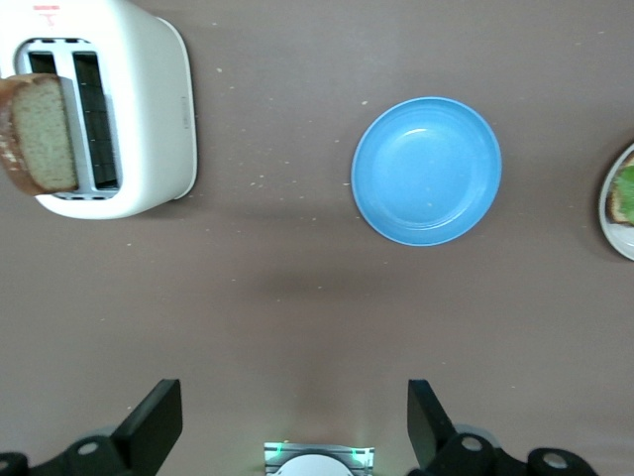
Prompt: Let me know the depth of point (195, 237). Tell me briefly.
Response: Estimated at 573 mm.

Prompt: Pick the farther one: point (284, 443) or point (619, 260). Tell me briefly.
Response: Farther: point (284, 443)

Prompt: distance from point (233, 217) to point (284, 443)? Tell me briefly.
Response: About 419 mm.

